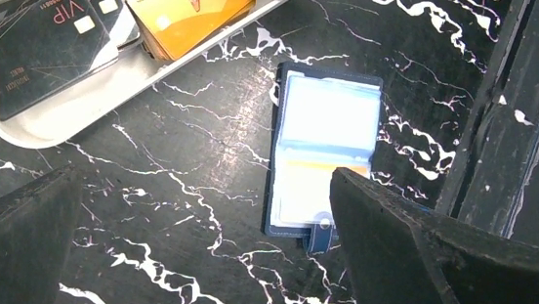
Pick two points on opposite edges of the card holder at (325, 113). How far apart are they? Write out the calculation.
Actual span ≈ 16.6 cm
Opposite edges: (313, 252), (330, 71)
Span in the image = sqrt((330 - 313)^2 + (252 - 71)^2) = 182 px
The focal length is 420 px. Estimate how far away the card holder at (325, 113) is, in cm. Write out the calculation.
Depth = focal length * actual span / span in the image = 420 * 16.6 / 182 = 38.3 cm
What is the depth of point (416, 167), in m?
0.43
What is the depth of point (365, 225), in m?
0.12
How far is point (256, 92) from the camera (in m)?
0.38
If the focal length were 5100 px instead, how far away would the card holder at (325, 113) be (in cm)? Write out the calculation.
Depth = focal length * actual span / span in the image = 5100 * 16.6 / 182 = 465.2 cm
